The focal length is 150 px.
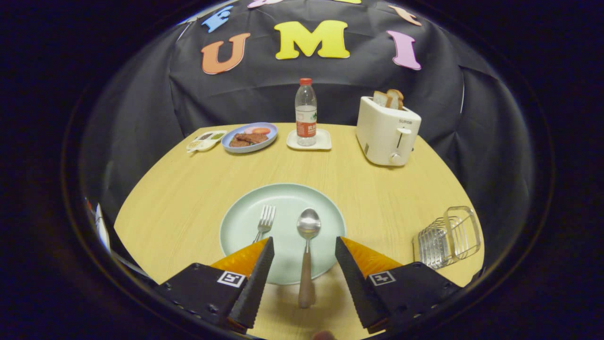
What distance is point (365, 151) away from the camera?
399mm

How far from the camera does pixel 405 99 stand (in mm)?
547

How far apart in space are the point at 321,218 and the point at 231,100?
0.781 metres

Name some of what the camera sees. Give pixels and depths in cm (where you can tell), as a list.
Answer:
- wire cutlery holder (448, 236)
- water bottle (305, 111)
- toaster (386, 130): 30.2 cm
- pale green plate (241, 227): 23.2 cm
- wooden table (179, 198): 28.0 cm
- spoon (307, 250): 20.2 cm

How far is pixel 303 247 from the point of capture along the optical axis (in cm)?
20.9

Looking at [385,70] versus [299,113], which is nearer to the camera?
[299,113]

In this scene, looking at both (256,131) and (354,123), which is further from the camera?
(354,123)

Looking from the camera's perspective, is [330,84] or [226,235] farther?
[330,84]

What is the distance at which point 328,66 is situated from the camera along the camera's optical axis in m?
0.510

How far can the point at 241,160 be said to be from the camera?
16.36 inches

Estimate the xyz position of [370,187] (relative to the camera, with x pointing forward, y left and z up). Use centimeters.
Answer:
(32.3, -14.6, -3.8)

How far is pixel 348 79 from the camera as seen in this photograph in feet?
1.777

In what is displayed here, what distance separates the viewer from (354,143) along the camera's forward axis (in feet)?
1.587

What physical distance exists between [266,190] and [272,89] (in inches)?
23.43

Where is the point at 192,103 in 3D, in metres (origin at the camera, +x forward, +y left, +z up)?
(0.632, 0.703, 0.486)

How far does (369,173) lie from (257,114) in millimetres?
631

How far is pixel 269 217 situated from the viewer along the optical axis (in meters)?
0.254

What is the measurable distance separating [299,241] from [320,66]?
2.407ft
